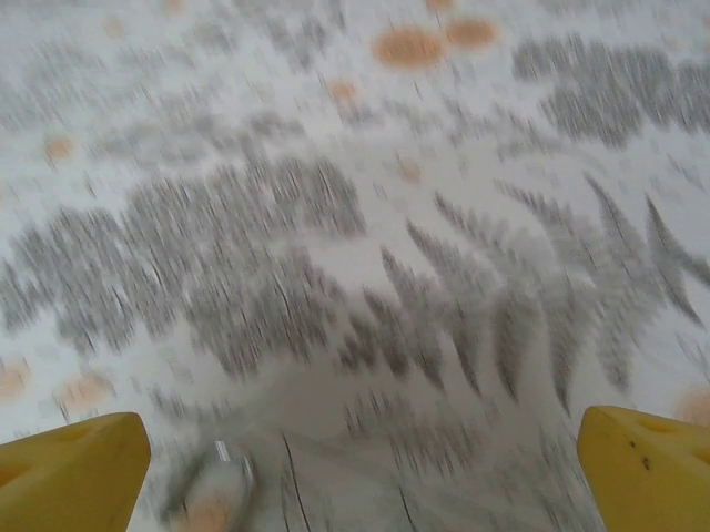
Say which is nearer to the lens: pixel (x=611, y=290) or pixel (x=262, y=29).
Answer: Pixel (x=611, y=290)
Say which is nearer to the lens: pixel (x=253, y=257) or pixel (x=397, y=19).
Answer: Pixel (x=253, y=257)
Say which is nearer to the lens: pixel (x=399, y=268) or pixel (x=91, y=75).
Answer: Pixel (x=399, y=268)
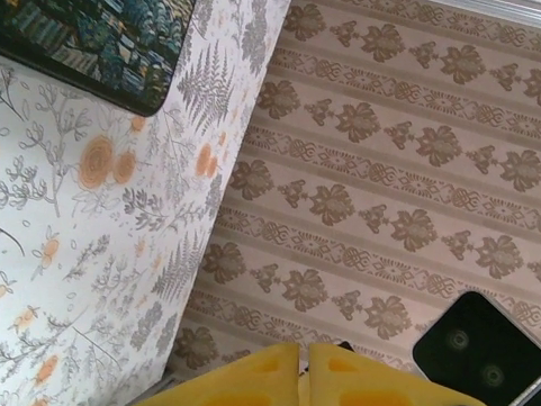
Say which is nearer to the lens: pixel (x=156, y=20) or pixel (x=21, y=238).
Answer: Pixel (x=156, y=20)
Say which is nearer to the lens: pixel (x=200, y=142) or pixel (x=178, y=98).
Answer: Pixel (x=178, y=98)
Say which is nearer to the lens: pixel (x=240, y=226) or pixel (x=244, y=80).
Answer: Pixel (x=244, y=80)
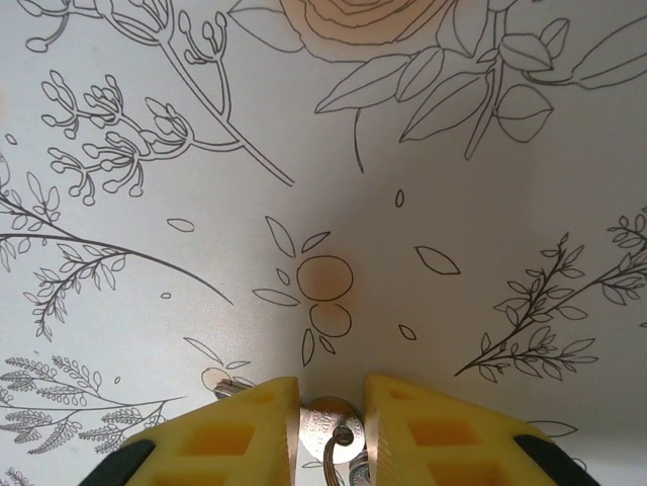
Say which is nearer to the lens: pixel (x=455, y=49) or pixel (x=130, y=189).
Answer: Pixel (x=455, y=49)
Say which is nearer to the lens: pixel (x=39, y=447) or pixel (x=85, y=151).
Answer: Pixel (x=85, y=151)
